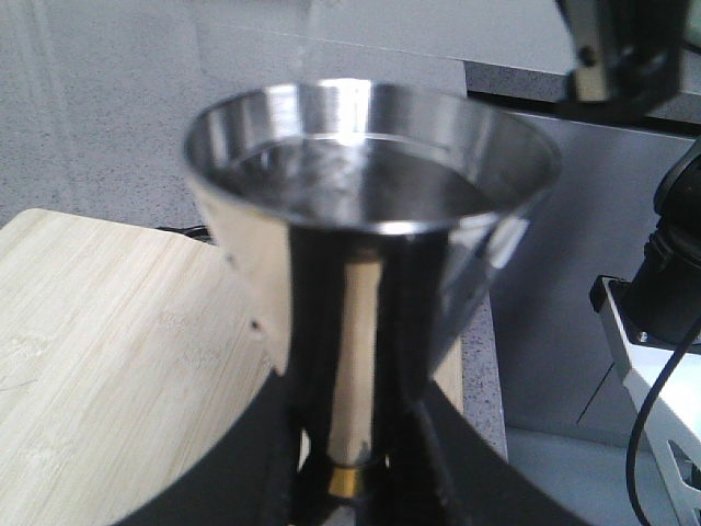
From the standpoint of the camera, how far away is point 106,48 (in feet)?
2.021

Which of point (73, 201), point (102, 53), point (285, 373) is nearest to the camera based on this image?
point (285, 373)

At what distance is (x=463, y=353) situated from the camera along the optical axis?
319 mm

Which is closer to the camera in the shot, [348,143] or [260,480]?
[260,480]

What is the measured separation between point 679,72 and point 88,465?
0.787 ft

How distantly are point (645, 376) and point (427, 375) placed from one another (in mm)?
444

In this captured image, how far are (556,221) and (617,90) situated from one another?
2.471 feet

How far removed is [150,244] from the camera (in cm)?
33.0

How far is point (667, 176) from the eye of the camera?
1.428 feet

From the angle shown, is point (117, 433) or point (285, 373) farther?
point (117, 433)

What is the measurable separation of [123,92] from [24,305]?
312 millimetres

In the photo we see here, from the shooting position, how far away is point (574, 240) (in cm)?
83.5

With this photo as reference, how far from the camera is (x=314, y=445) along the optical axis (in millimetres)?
90

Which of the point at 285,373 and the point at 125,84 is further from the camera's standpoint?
the point at 125,84

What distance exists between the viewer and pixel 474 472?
70 mm

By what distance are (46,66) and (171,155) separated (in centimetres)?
22.4

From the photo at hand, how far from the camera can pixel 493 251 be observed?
0.213 ft

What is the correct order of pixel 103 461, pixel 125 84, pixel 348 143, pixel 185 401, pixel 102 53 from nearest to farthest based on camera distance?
pixel 348 143 → pixel 103 461 → pixel 185 401 → pixel 125 84 → pixel 102 53

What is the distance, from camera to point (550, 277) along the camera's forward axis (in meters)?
0.889

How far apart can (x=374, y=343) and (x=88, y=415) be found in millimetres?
216

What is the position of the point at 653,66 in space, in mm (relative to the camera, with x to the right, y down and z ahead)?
(59, -34, 107)

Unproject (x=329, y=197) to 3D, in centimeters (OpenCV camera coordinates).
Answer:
(-0.4, -0.8, 10.0)

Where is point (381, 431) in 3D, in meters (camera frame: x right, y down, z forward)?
(0.005, 0.030, 0.086)
